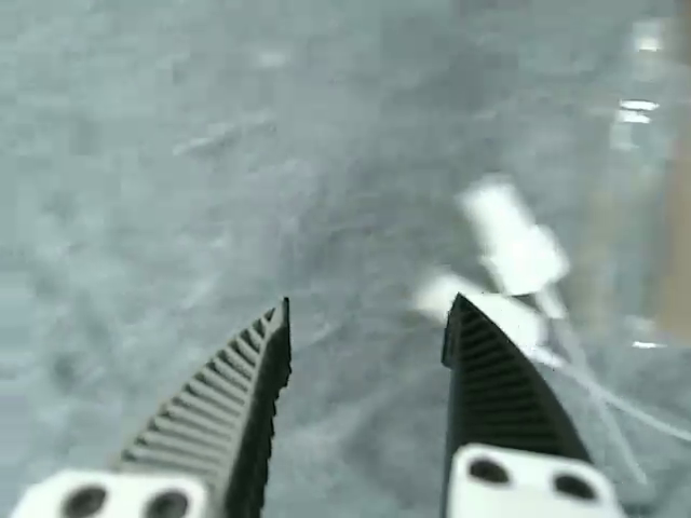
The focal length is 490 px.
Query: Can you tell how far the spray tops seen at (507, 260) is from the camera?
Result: 6.5 in.
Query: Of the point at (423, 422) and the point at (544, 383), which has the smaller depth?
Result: The point at (544, 383).
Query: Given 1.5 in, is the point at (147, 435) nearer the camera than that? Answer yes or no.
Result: No.
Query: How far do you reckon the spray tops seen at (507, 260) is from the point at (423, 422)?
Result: 2.4 in.
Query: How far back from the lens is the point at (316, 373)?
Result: 6.4 in.
